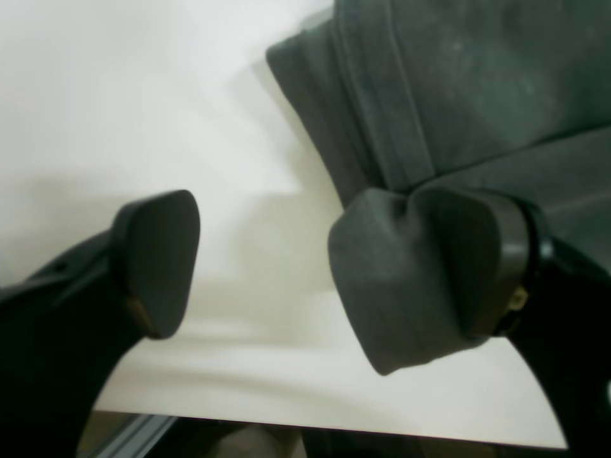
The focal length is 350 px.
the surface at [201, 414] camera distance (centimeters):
26.4
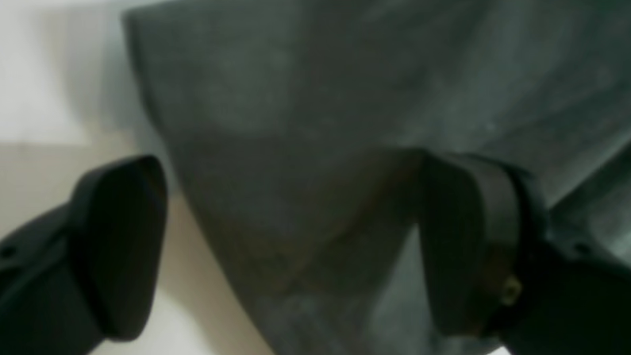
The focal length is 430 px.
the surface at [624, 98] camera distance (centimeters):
12.3
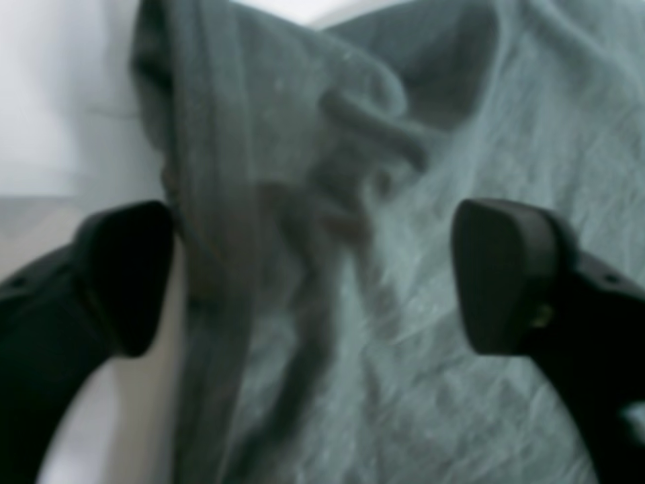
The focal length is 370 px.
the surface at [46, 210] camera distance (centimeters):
10.9
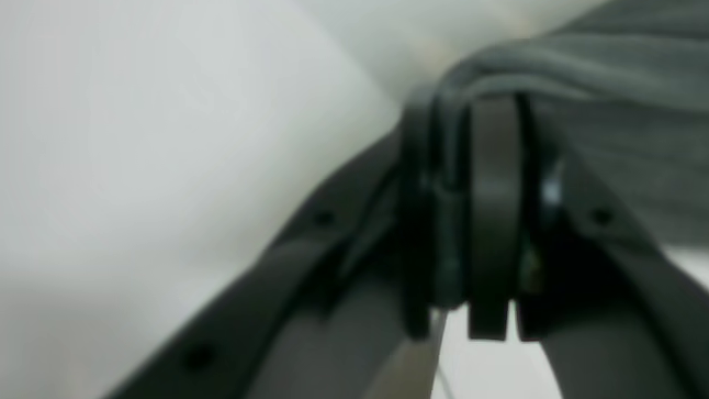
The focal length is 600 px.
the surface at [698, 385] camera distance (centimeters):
5.5
